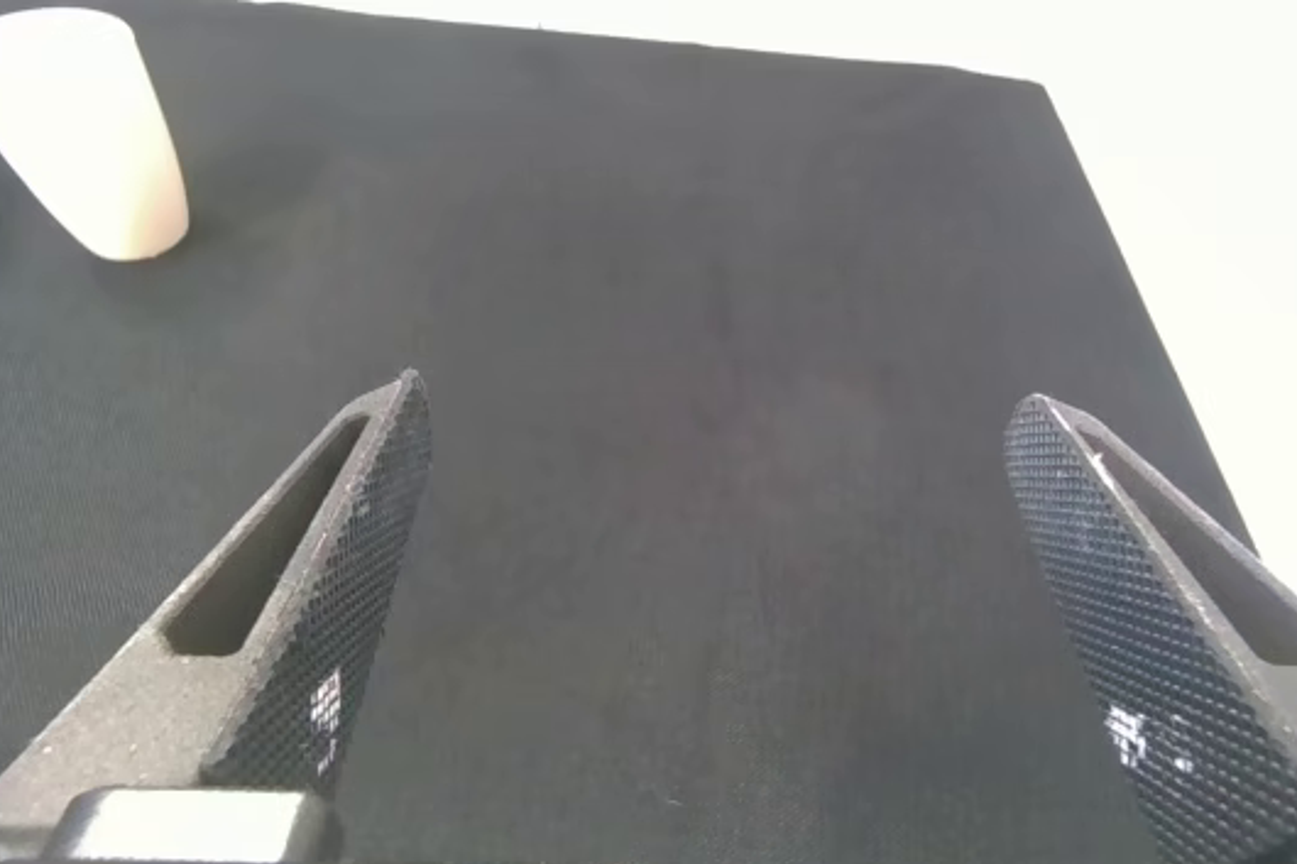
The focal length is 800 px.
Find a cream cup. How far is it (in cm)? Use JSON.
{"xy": [74, 128], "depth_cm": 36.4}
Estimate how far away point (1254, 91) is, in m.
0.61
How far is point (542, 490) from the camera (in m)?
0.36
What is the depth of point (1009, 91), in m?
0.60
